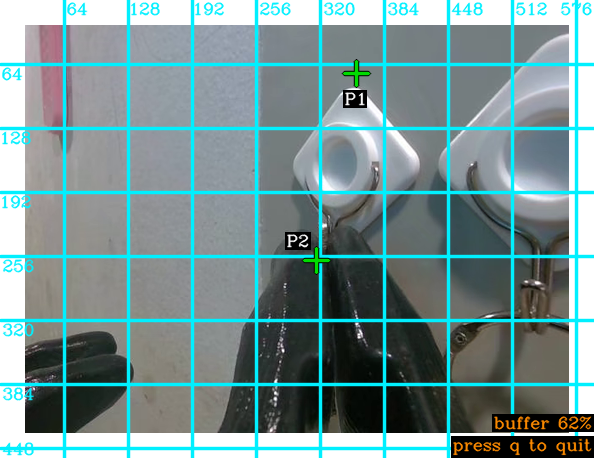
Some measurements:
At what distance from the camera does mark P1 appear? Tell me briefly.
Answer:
Depth: 12.1 centimeters.
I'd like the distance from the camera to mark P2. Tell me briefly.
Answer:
7.5 centimeters from the camera.
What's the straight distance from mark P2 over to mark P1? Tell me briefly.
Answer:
approx 7.8 centimeters
